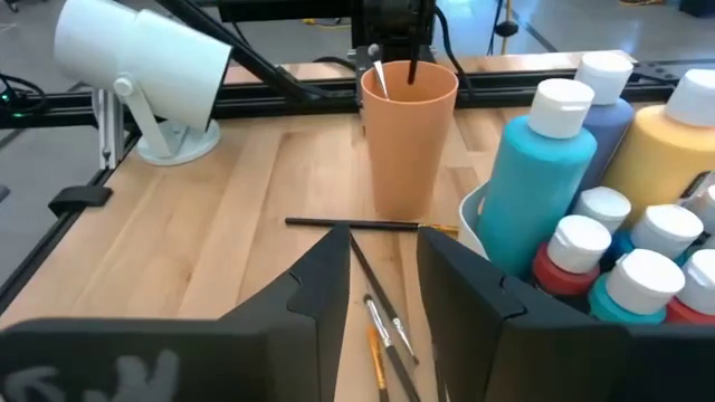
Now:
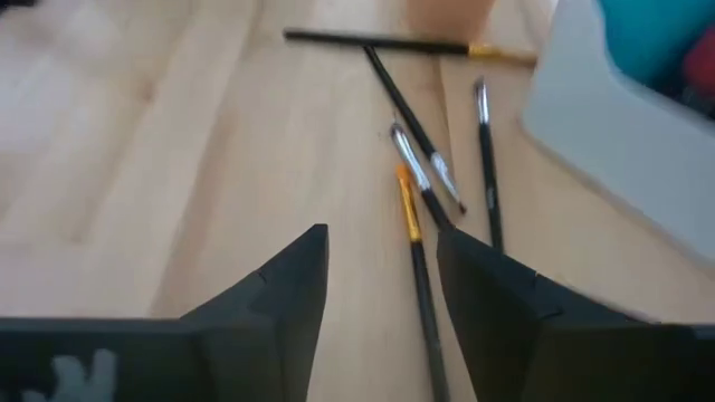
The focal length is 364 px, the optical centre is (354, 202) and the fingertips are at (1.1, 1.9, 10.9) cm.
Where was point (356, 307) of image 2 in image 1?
out of view
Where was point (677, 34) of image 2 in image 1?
[528, 238]
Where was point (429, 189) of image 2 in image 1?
[392, 345]
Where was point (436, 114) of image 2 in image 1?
[396, 282]
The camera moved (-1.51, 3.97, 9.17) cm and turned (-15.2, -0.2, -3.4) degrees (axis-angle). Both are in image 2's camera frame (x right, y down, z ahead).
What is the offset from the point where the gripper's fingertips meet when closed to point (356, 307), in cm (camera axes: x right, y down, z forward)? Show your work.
Match in image 1: out of view, so can't triangulate
Depth by eye ≈ 15.8 cm
Right of the camera = (x - centre x) * depth / focal length = (356 - 354) * 15.8 / 364 = 0.1 cm
Down from the camera = (y - centre y) * depth / focal length = (307 - 202) * 15.8 / 364 = 4.6 cm
From the fingertips = (right, down, depth) - fingertips = (0.1, 4.6, 15.8) - (1.1, 1.9, 10.9) = (-1.0, 2.7, 4.9) cm
Would closing now pinch that exact spot? no
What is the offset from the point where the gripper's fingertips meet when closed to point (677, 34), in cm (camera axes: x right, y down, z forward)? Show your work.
Match in image 1: (528, 238)
Lens distortion: small
With the camera's turn undone = (528, 238) rotated by (15.2, 0.2, 3.4) degrees = (531, 151)
Disparity in x = 531 - 677 = -146 px
Pixels from centre = 531 - 354 = 177 px
Depth = (focal length * move right - pixels from centre * move ahead) / disparity = (364 * (-1.51) - 177 * 9.17) / (-146) = (-549.64 - 1623.09) / (-146) = -2172.73 / (-146) = 14.9 cm
Right of the camera ≈ 13.4 cm
Down from the camera ≈ -7.0 cm
From the fingertips = (right, down, depth) - fingertips = (13.4, -7.0, 14.9) - (1.1, 1.9, 10.9) = (12.3, -8.9, 4.0) cm
Would closing now pinch that exact spot? no
